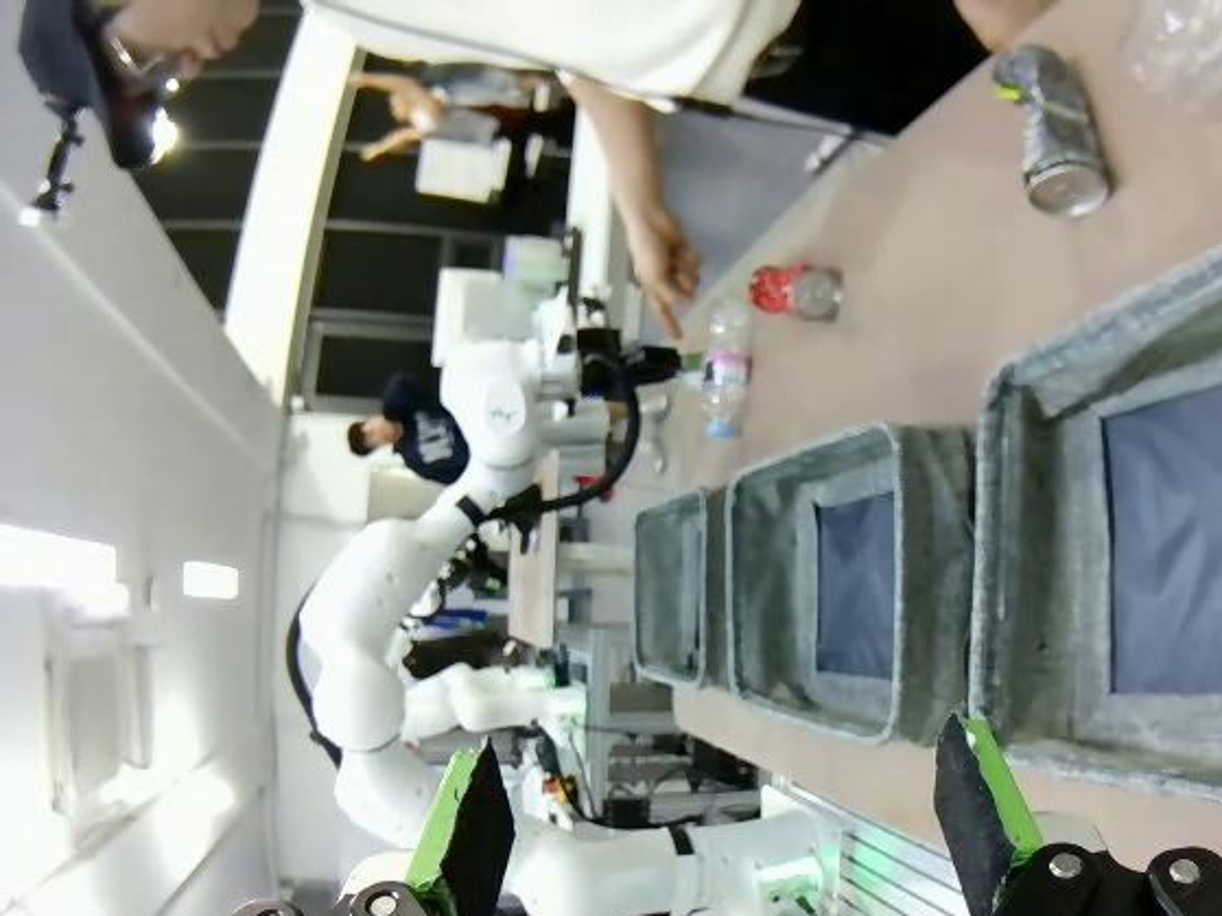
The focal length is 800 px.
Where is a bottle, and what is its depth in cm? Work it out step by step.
Location: (731, 322)
Opposite edges: (720, 437), (734, 300)
Apparent size = √((734 - 720)² + (437 - 300)²) = 138 px
True size ≈ 17.0 cm
Distance from the camera = focal length · true size / apparent size = 800 · 17.0 / 138 = 98.6 cm
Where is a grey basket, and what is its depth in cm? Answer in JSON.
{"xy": [914, 464], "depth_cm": 51.3}
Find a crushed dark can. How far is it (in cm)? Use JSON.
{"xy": [1065, 169], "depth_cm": 39.8}
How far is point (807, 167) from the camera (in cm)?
293.1
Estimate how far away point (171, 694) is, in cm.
318.1
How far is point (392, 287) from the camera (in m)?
5.301
